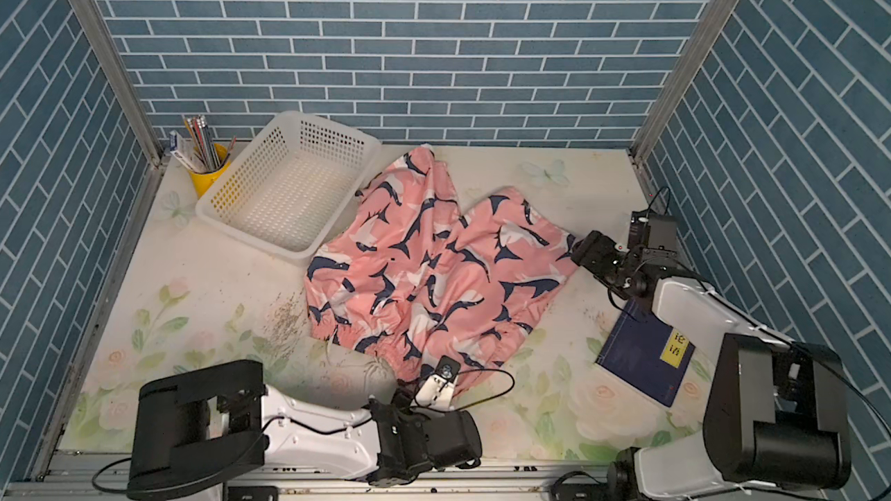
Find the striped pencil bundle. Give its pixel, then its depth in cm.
(209, 156), 106.9 cm
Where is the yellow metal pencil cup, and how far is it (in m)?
(201, 181), 1.064 m
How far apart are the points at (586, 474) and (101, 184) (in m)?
1.020
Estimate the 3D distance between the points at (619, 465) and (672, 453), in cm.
12.0
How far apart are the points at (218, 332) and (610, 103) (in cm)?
97.9
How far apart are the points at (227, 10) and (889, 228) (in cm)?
108.7
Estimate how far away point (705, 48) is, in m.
1.030
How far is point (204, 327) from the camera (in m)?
0.946
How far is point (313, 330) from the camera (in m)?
0.925
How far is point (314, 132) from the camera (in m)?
1.163
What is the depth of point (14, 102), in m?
0.787
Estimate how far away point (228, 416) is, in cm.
48.5
